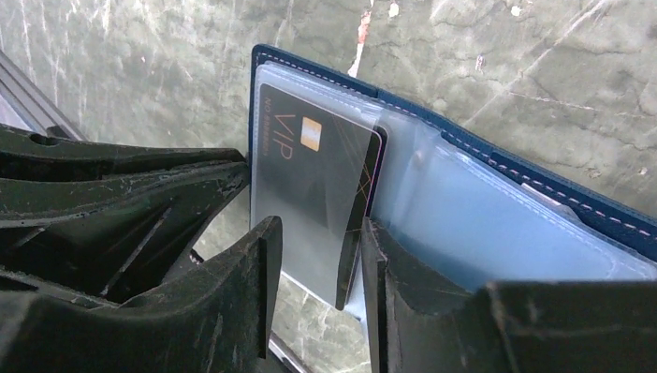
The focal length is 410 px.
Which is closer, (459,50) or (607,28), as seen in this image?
(607,28)

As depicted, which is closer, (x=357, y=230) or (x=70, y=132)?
(x=357, y=230)

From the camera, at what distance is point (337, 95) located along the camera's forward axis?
0.444 feet

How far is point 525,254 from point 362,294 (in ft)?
0.238

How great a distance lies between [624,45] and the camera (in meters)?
0.086

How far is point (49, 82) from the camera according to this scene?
1.242ft

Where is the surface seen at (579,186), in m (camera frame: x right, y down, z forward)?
(0.065, 0.000, 0.102)

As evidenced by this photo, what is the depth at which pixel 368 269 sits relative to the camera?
0.383 feet

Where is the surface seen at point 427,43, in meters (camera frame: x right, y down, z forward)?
(0.029, -0.042, 0.117)

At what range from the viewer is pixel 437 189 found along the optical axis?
124mm

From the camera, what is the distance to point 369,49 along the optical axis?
131mm

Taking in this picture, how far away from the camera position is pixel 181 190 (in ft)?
0.557

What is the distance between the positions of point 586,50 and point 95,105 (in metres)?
0.331

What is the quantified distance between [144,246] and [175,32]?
0.355 feet

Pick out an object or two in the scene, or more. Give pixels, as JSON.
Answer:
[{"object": "clear sleeve", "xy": [485, 226]}]

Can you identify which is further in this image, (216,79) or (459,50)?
(216,79)

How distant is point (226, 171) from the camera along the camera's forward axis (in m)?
0.181

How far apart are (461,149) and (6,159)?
0.150 m
